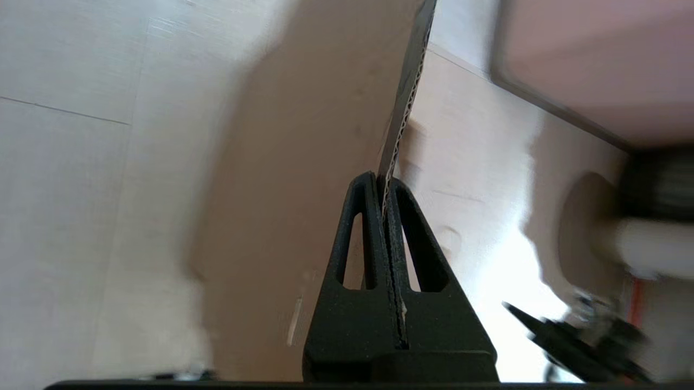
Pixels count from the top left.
Of the point at x=187, y=241 and the point at x=443, y=129, the one farther from the camera is the point at x=443, y=129.
Of the point at x=610, y=162 and the point at x=55, y=231, the one farther from the camera is the point at x=610, y=162.
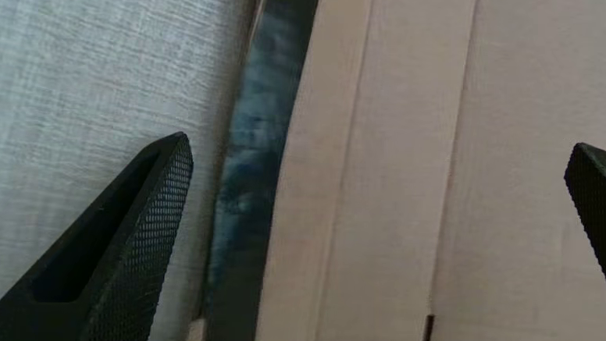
Of the point at x=235, y=279 and the point at x=426, y=7, the one farther from the camera is the point at x=426, y=7.
